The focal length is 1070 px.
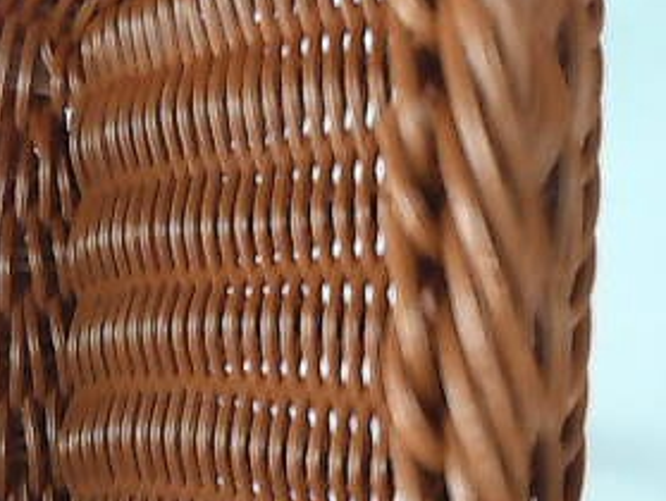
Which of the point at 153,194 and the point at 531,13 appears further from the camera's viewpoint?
the point at 153,194

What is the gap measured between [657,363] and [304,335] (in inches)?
5.49

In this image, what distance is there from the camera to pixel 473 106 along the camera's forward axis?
0.351 feet

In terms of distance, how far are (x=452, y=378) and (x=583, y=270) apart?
0.044 metres

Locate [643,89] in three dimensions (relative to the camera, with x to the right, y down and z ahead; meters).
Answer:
(0.098, -0.051, 0.338)

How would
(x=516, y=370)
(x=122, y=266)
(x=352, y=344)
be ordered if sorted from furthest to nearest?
(x=122, y=266), (x=352, y=344), (x=516, y=370)

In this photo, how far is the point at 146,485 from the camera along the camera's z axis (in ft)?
0.746

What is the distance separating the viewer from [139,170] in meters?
0.241

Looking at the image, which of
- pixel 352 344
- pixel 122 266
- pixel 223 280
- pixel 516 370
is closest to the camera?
pixel 516 370

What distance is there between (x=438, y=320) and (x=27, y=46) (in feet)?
0.574

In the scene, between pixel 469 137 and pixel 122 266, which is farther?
pixel 122 266

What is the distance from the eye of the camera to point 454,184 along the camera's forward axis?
0.107 meters

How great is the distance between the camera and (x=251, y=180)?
21.7 cm

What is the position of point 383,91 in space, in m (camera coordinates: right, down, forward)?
(0.009, -0.028, 0.194)

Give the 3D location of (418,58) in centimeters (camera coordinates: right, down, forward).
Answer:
(0.9, -1.9, 11.1)

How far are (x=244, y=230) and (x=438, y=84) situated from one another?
0.362 feet

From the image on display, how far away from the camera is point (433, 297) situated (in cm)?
10.8

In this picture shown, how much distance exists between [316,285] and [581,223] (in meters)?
0.073

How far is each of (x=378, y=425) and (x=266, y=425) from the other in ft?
0.092

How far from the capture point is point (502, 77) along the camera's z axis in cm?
10.7

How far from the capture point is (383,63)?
19.9 centimetres

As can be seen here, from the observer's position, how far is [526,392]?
0.350 ft

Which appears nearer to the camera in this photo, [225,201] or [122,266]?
[225,201]
